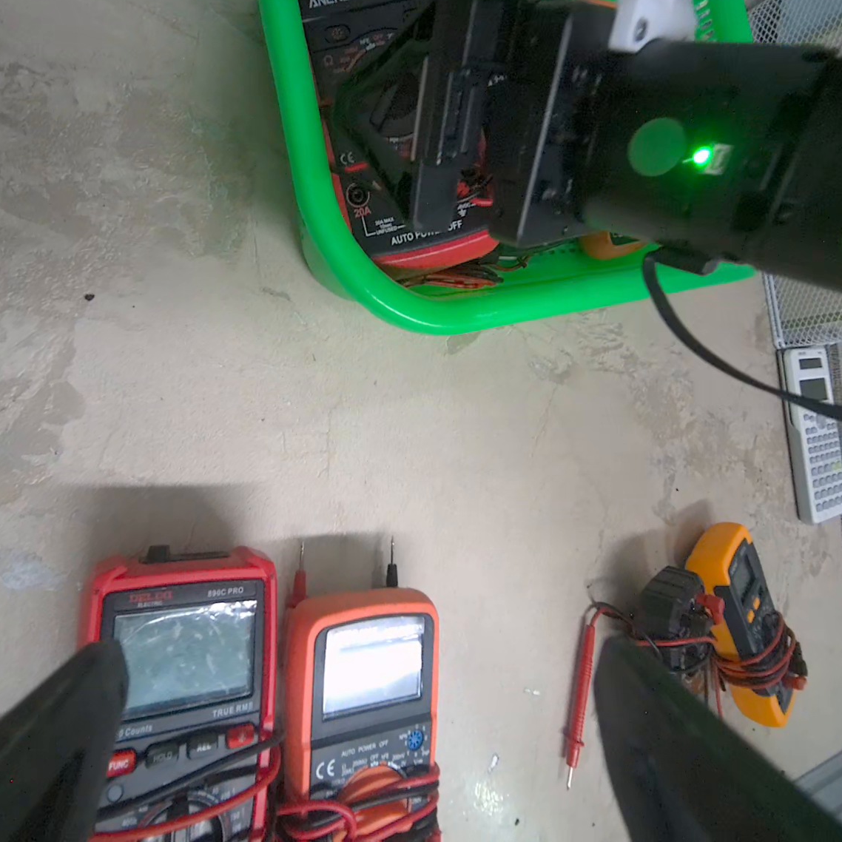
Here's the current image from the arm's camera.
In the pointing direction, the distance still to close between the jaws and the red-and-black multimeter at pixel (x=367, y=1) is 0.22 metres.
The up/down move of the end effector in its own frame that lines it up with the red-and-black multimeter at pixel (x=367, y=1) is 0.13 metres up.
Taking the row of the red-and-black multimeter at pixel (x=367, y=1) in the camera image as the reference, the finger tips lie below it.
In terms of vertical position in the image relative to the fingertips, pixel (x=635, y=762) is further down.
